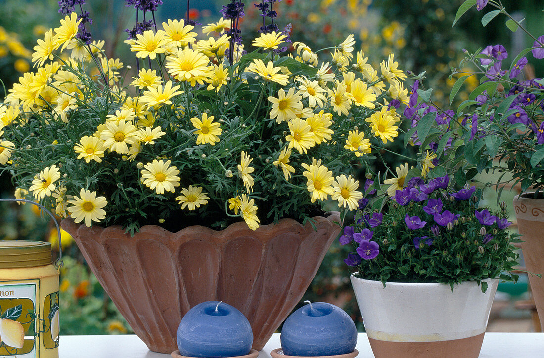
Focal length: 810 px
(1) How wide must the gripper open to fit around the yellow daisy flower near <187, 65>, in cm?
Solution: 4.6 cm.
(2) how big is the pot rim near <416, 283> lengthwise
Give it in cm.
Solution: 15.7 cm.
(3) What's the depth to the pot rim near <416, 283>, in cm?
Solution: 86.8 cm.
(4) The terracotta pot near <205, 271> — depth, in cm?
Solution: 92.9 cm.
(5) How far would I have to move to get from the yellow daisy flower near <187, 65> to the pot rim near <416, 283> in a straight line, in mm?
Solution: 340 mm.
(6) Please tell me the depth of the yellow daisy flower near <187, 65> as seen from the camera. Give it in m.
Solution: 0.856 m.
